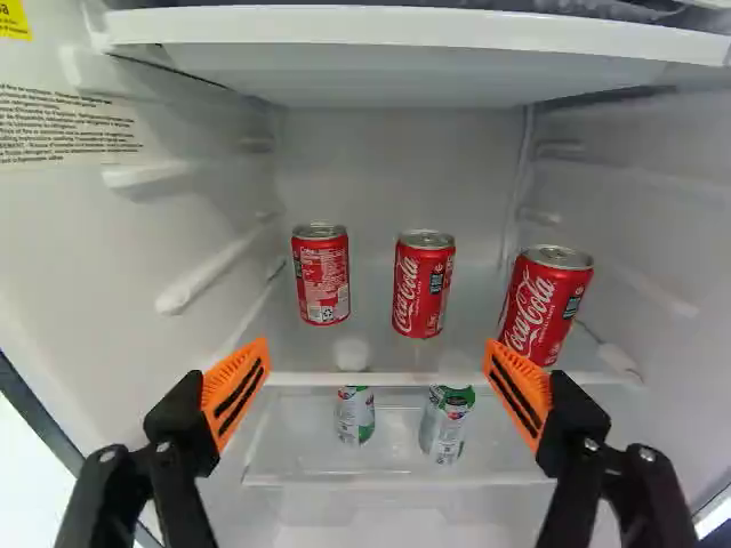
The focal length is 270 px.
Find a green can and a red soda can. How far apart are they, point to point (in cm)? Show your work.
Green can: pixel (450, 404), depth ≈ 29.8 cm
Red soda can: pixel (318, 242), depth ≈ 26.0 cm
Offset across the image ≈ 21.9 cm
Depth offset = 29.8 - 26.0 = 3.8 cm
Straight-line distance = √(offset across the image² + depth offset²) = √(21.9² + 3.8²) = 22.2 cm
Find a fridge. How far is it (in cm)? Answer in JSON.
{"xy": [174, 136], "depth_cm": 20.3}
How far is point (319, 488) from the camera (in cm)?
33.0
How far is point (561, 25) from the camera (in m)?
0.13
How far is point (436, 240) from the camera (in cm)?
25.8
